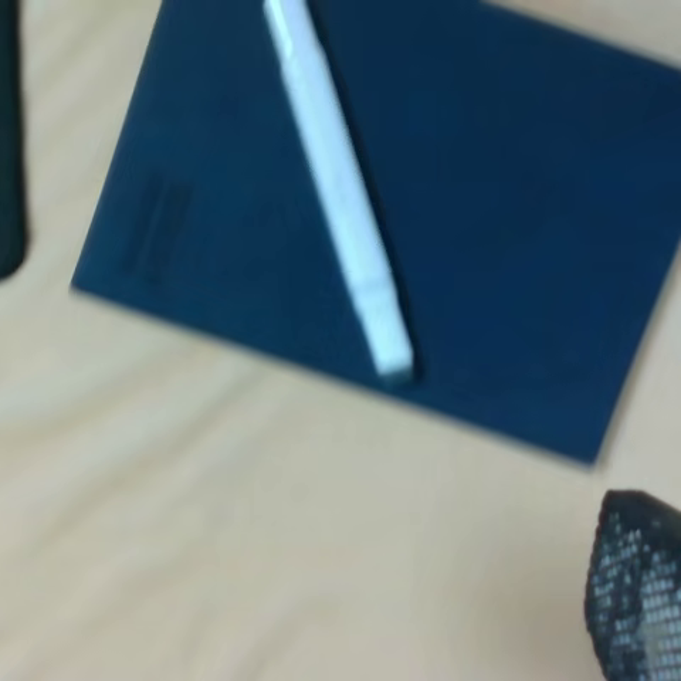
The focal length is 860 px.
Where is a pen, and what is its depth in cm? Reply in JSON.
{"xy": [317, 109], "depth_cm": 32.8}
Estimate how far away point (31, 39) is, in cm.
35.4
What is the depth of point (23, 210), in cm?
35.7
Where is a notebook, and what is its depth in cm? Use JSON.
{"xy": [518, 141], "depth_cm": 33.3}
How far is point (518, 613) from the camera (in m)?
0.36
